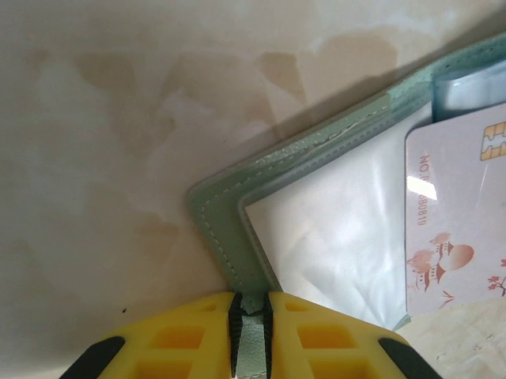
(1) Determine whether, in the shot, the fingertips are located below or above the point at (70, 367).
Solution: Above
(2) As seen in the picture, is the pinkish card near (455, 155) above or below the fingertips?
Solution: Above
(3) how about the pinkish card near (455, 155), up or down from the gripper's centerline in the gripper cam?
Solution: Up
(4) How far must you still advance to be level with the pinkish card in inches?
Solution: 0.7 inches
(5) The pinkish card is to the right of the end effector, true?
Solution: Yes
